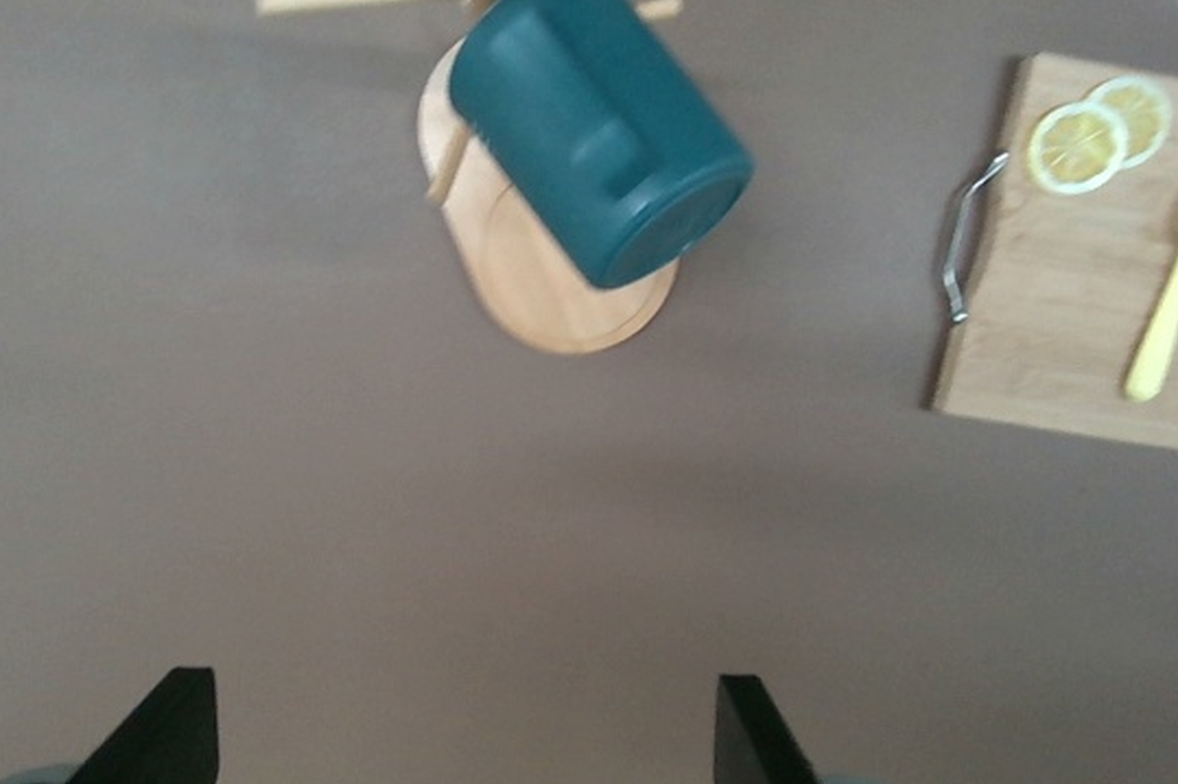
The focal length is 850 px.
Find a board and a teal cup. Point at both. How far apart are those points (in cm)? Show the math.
Board: at (1072, 271), depth ≈ 56.2 cm
Teal cup: at (571, 92), depth ≈ 28.2 cm
Gap in the image plane ≈ 35.2 cm
Depth gap = 56.2 − 28.2 = 28.0 cm
Total distance = √(gap in the image plane² + depth gap²) = √(35.2² + 28.0²) = 45.0 cm
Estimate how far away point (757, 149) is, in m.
0.56
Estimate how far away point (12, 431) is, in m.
0.58
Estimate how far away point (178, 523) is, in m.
0.59
